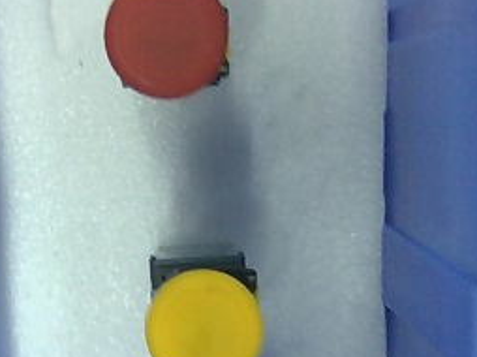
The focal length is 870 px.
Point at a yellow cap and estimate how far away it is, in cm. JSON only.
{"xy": [203, 316], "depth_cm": 27.7}
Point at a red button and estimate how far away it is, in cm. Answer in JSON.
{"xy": [166, 21], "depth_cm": 26.2}
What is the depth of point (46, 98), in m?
0.34
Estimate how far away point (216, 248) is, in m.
0.35
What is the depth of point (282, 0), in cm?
33.4
